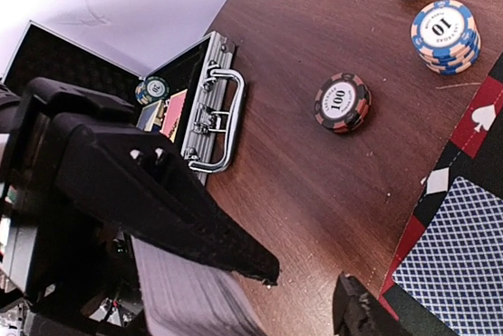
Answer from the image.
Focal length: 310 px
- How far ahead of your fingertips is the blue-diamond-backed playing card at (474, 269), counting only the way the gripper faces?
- 0.011 m
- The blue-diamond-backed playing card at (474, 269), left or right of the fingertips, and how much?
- right 0.099 m
